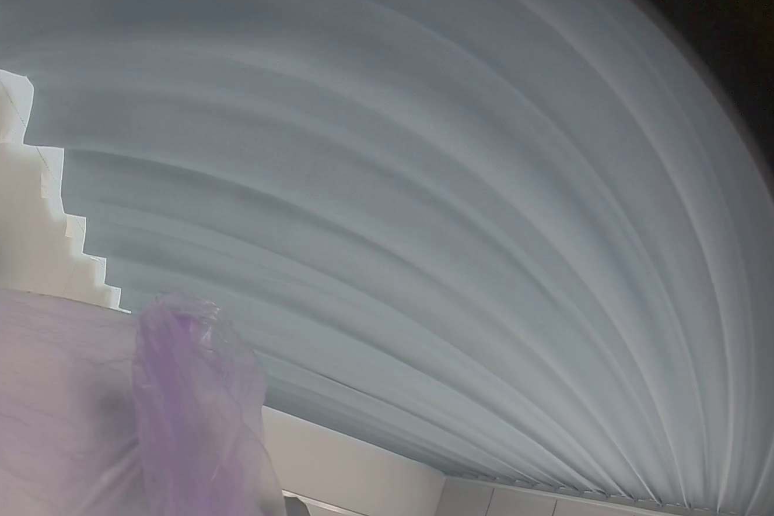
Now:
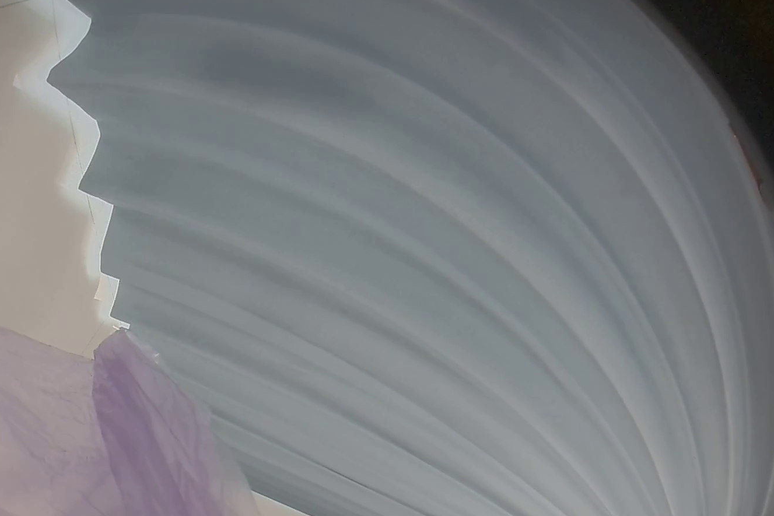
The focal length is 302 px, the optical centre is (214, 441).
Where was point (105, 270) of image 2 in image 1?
[69, 211]
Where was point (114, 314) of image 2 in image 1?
[86, 250]
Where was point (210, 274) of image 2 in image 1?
[170, 197]
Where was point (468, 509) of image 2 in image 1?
[463, 415]
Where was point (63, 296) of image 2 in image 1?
[32, 244]
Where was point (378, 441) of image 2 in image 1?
[365, 347]
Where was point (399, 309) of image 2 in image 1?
[359, 213]
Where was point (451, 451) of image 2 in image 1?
[438, 355]
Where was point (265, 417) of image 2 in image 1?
[253, 330]
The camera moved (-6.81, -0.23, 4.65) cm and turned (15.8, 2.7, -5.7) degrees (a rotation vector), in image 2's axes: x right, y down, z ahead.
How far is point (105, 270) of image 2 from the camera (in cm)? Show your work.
In image 1: (69, 211)
Lens distortion: too large to triangulate
Estimated depth: about 64.7 cm
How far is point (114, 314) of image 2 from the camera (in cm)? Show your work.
In image 1: (86, 250)
Lens distortion: too large to triangulate
Estimated depth: about 80.8 cm
